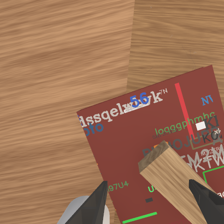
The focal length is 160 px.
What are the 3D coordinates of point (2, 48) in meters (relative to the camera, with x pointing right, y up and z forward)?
(-0.108, 0.063, 0.164)

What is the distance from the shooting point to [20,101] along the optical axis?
17.2 centimetres

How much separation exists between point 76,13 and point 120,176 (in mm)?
163

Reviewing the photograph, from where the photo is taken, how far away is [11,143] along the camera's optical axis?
0.592 ft

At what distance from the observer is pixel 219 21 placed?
14.0 centimetres

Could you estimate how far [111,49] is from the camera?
15.5cm

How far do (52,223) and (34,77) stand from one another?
170 millimetres

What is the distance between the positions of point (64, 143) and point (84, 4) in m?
0.141

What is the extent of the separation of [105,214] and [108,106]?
115mm

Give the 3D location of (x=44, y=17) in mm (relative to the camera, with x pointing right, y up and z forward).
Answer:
(-64, 91, 156)

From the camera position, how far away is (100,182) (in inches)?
7.05

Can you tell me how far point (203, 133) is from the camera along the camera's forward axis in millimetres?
142

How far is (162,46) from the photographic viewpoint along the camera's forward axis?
0.149m

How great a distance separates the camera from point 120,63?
0.512 ft

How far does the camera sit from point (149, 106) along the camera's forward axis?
14.2 centimetres

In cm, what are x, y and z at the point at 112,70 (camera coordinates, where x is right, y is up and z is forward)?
(0.1, 4.2, 15.8)
